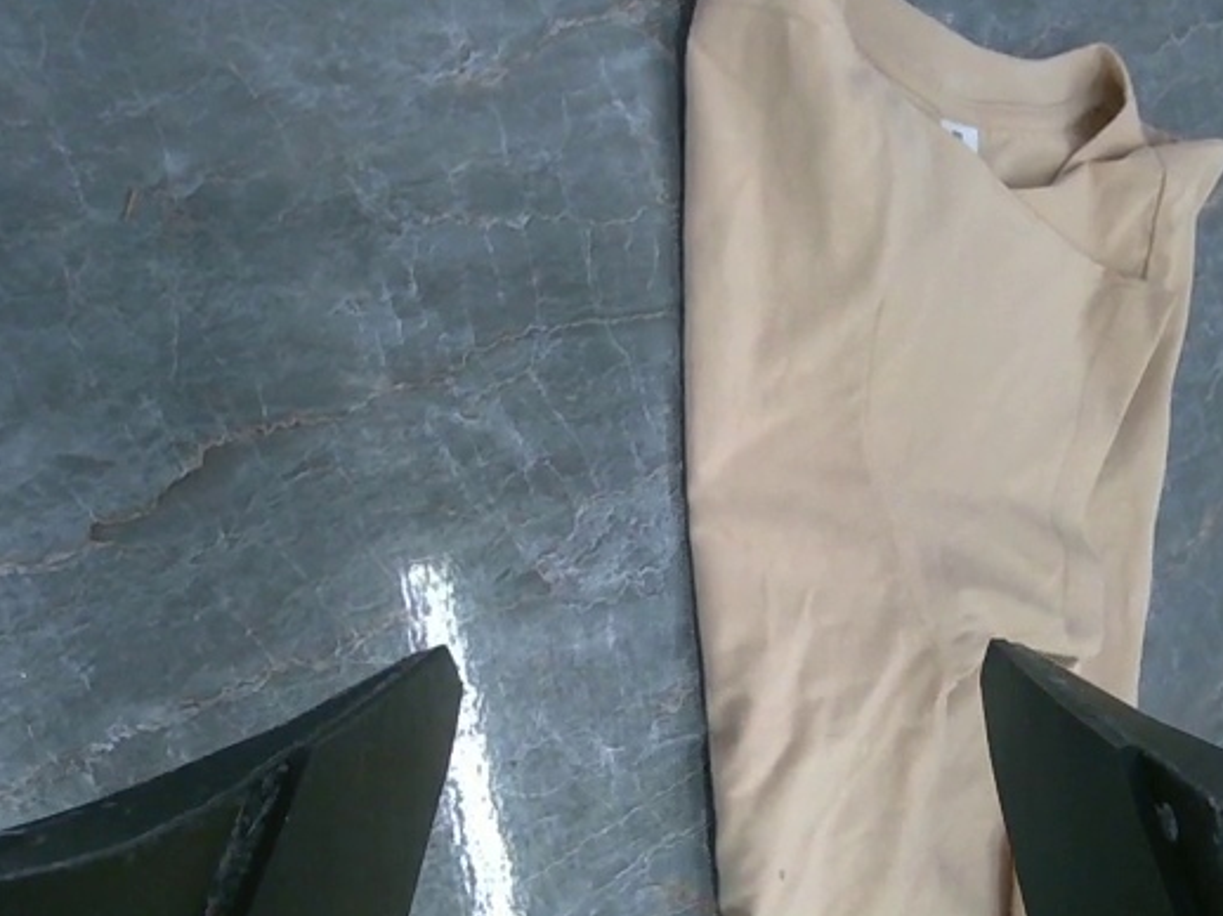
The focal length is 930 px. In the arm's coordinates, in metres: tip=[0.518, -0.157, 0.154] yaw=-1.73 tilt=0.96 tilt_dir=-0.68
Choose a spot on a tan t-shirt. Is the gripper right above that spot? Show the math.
Tan t-shirt: pixel (940, 232)
Going straight down, the gripper lands at: (433, 579)
Gap right in the image: about 0.187 m
Gap up in the image: about 0.119 m
Image right, in the arm's axes = (cos(yaw), sin(yaw)) = (cos(-1.73), sin(-1.73)) = (-0.159, -0.987)
Image up, in the arm's axes = (-sin(yaw), cos(yaw)) = (0.987, -0.159)
Move = gap right * image right + gap up * image up = 0.187 * (-0.159, -0.987) + 0.119 * (0.987, -0.159) = (0.088, -0.203) m
Target = tip + move = (0.518, -0.157) + (0.088, -0.203) = (0.606, -0.360) m
Length of the move = sqrt(0.088^2 + (-0.203)^2) = 0.221 m
Lined up (within 0.02 m)? 0.221 >= 0.02, so no
